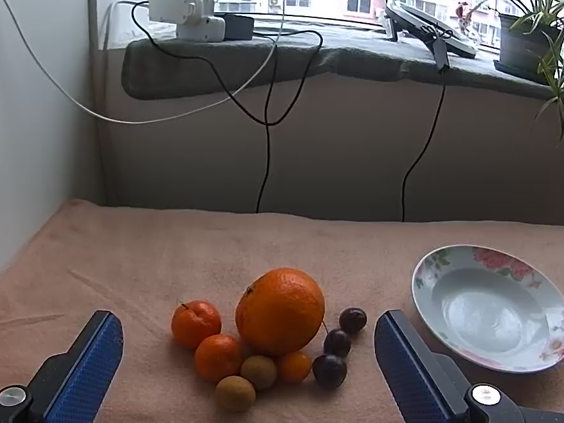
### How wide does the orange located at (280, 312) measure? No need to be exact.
Around 7 centimetres.

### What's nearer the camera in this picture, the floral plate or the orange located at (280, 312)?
The orange.

